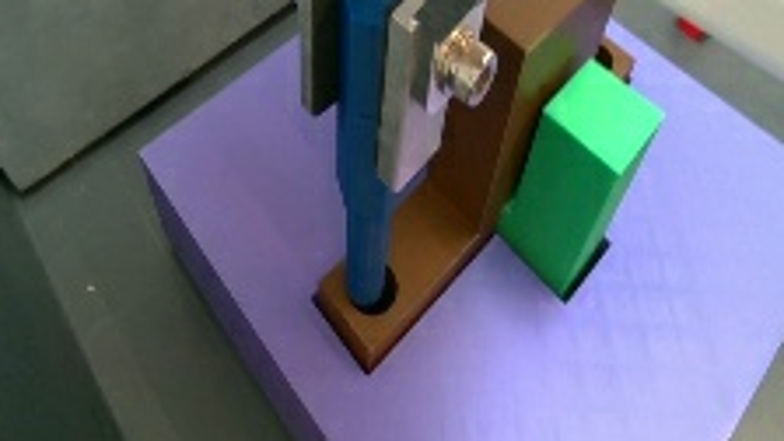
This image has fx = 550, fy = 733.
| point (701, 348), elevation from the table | 5.4 centimeters |
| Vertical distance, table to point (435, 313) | 5.4 centimeters |
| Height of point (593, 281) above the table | 5.4 centimeters |
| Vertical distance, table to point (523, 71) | 12.8 centimeters |
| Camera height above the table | 24.2 centimeters |
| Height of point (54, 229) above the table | 0.0 centimeters |
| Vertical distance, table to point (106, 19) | 3.9 centimeters |
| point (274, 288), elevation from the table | 5.4 centimeters |
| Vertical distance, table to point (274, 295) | 5.4 centimeters |
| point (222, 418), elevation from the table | 0.0 centimeters |
